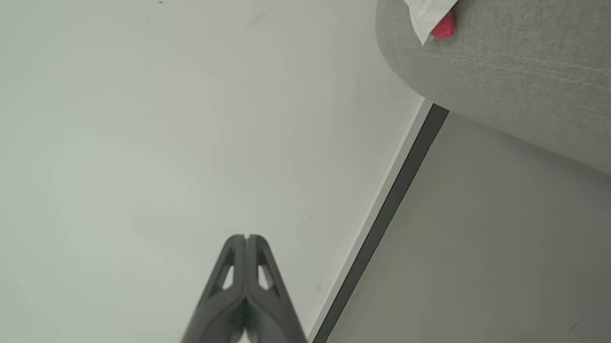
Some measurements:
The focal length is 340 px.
### What's the as-the-crow-flies distance from pixel x=116, y=254 to pixel x=221, y=30? In millimetres, please. Roughly is fine. Format: JSON
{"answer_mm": 536}

### From the camera's point of view, is pixel x=412, y=165 or pixel x=234, y=9 farther away? Format: JSON
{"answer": "pixel x=412, y=165"}

### Which would the camera see as farther away: pixel x=131, y=339 or pixel x=221, y=30? Format: JSON
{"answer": "pixel x=131, y=339"}

### In this image, is pixel x=512, y=234 over 900mm away from the camera? Format: JSON
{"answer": false}

### Is the gap between the camera and pixel x=2, y=72 smaller than 820mm? Format: JSON
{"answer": true}

### How far apart, point to point, are pixel x=131, y=339 and pixel x=412, y=165? In millimetres, please. Roughly is fine. Format: JSON
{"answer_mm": 854}

### How far is pixel x=116, y=254 from me, looking through this camera? In millimetres, please. Roughly is fine. Format: JSON
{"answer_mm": 722}

